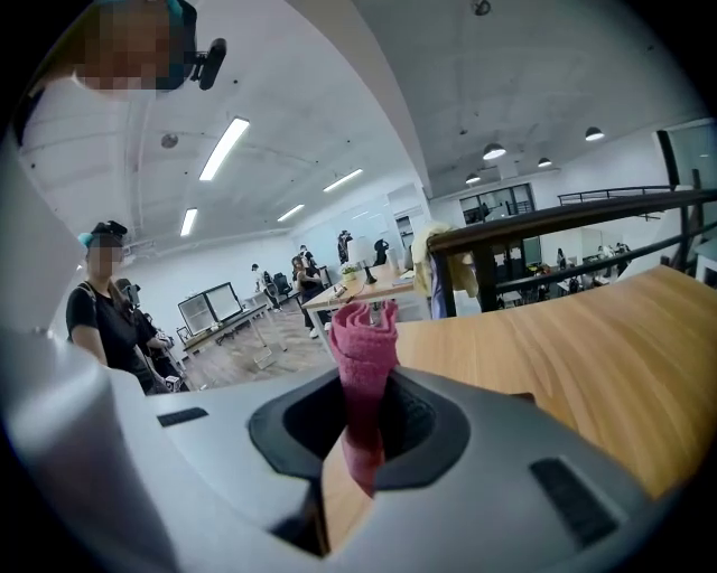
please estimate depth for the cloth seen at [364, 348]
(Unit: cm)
approximately 7.7cm
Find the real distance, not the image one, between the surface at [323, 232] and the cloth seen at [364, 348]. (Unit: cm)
approximately 575.6cm
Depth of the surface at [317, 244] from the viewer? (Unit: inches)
approximately 218.2in
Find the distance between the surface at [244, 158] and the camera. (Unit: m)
approximately 2.539m
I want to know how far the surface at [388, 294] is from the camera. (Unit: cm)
approximately 102.8cm
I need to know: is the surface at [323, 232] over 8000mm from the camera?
no
